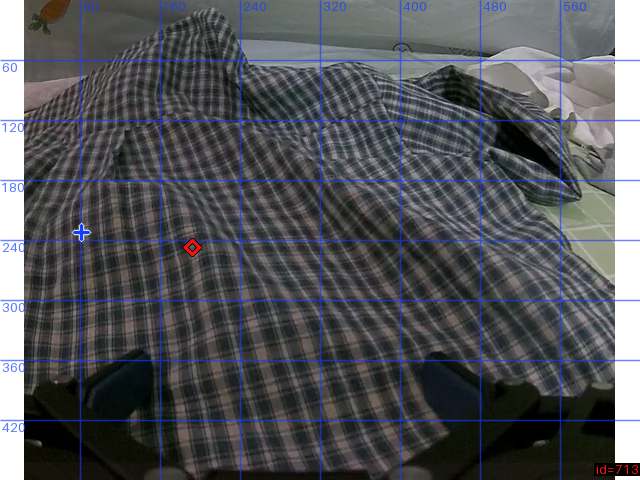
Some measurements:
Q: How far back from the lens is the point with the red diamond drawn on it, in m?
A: 0.162 metres
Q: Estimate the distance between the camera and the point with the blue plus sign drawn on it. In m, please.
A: 0.166 metres
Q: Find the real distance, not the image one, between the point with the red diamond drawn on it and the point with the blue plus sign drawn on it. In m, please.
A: 0.057 metres
